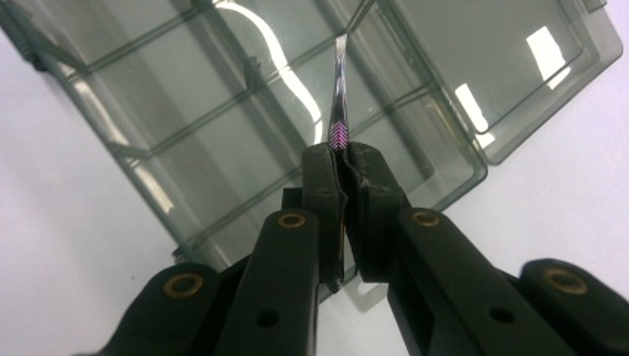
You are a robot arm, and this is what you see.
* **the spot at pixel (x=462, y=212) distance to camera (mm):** 191
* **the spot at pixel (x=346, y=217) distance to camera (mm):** 92
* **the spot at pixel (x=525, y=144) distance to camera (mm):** 198
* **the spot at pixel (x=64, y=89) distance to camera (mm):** 153
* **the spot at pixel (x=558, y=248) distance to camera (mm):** 203
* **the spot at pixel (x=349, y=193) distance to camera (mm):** 90
